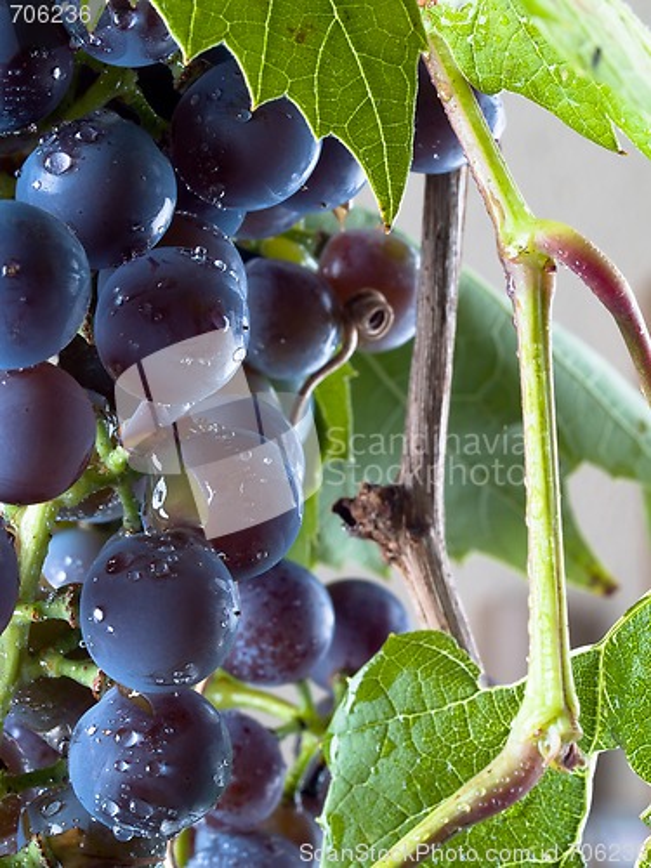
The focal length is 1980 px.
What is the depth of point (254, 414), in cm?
20.9
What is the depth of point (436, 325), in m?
0.23
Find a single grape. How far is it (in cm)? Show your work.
Pixel: (150, 761)
Edges: (70, 773), (230, 749)
Apparent size = √((230 - 70)² + (773 - 749)²) = 162 px
True size ≈ 1.6 cm
Depth = focal length × true size / apparent size = 1980 × 1.6 / 162 = 19.6 cm
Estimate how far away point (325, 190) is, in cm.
21.8
